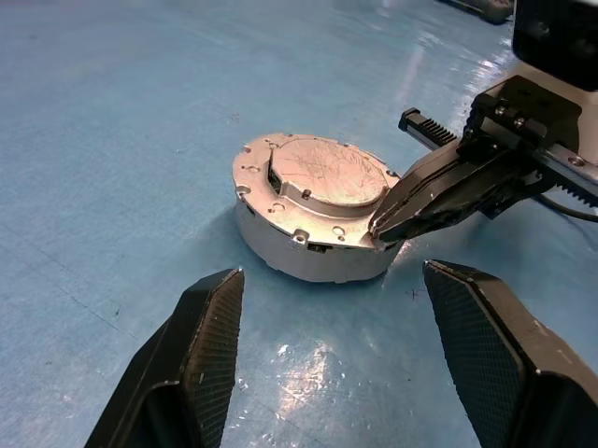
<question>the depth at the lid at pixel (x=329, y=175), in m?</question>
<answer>0.180 metres</answer>
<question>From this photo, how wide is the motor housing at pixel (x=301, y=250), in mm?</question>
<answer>69 millimetres</answer>
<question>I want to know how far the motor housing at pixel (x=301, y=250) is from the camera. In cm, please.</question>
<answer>16.3 centimetres</answer>
